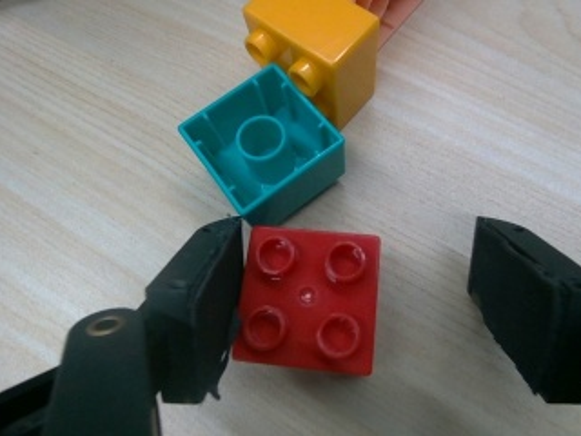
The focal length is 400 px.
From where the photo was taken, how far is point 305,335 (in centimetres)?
8.6

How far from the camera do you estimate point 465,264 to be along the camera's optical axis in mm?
106

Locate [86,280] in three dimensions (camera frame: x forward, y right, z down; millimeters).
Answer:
(121, -60, 19)

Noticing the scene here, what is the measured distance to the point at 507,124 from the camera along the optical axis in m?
0.117

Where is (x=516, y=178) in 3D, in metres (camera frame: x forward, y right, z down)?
(0.111, 0.067, -0.012)

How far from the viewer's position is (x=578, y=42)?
12.2 centimetres

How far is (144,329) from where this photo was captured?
0.207ft

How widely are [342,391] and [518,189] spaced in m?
0.076

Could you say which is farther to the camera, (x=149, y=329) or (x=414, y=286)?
(x=414, y=286)

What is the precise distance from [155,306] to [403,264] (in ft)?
0.228

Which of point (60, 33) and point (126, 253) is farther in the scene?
point (60, 33)

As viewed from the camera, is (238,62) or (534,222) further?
(238,62)

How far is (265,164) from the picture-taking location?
97 millimetres

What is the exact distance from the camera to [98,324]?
64 millimetres

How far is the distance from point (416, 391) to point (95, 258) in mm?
99

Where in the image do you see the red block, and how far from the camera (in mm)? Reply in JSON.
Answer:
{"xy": [307, 300], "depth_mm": 84}

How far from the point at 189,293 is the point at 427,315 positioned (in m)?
0.067

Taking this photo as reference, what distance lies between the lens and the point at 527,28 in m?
0.127
